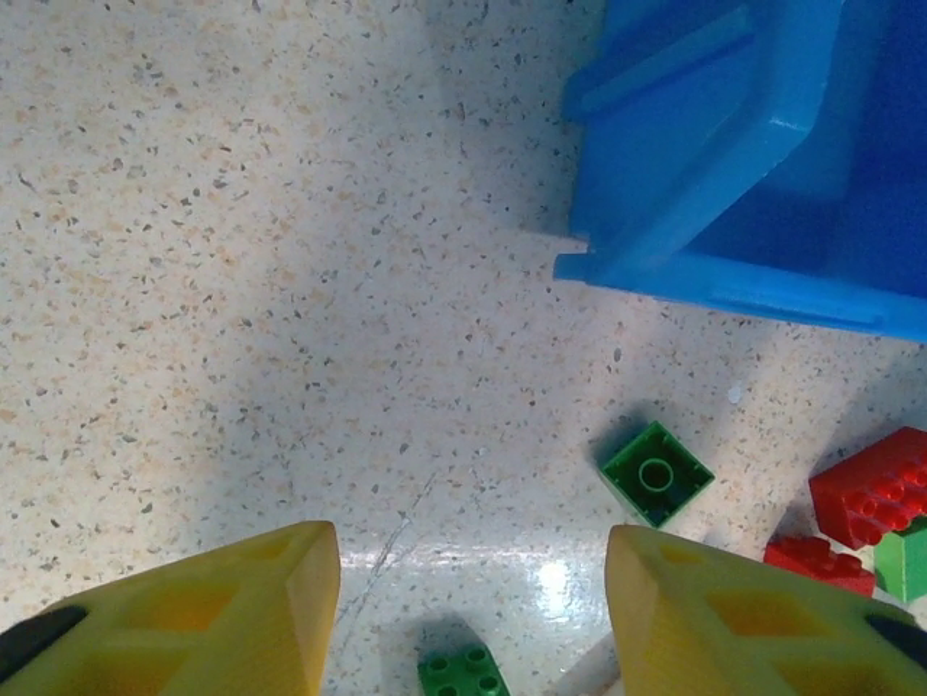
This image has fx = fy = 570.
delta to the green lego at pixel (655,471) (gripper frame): right: 74 mm, down: 75 mm, forward: 114 mm
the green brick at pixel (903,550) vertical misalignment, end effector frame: down: 141 mm
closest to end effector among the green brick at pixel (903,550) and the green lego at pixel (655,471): the green lego
